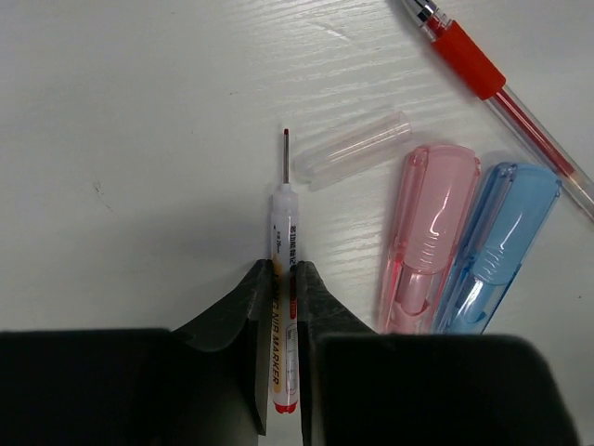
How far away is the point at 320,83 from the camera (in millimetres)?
131

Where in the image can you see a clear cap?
(353,150)

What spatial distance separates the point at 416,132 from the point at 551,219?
7.4cm

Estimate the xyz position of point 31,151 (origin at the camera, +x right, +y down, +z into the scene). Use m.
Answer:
(-0.096, -0.027, 0.129)

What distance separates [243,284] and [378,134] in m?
0.076

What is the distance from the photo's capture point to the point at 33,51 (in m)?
0.120

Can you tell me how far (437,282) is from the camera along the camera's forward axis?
15.0 cm

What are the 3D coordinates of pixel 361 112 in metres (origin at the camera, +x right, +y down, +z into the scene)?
(0.023, -0.043, 0.136)

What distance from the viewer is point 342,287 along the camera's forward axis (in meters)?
0.155

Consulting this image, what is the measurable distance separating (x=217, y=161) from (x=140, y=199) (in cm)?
3.3

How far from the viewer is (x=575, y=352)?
0.177 meters

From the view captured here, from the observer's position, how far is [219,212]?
0.141m

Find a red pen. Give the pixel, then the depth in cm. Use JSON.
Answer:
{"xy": [492, 93], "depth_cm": 13.1}

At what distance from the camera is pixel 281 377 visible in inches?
6.23

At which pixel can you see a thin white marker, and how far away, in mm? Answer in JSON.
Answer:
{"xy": [284, 218], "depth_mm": 137}

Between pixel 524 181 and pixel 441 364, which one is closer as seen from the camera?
pixel 441 364

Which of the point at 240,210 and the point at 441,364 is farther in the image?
the point at 240,210

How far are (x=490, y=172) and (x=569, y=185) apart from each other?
36 millimetres

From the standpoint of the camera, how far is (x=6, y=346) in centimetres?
3.4

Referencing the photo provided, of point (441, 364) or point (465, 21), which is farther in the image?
point (465, 21)
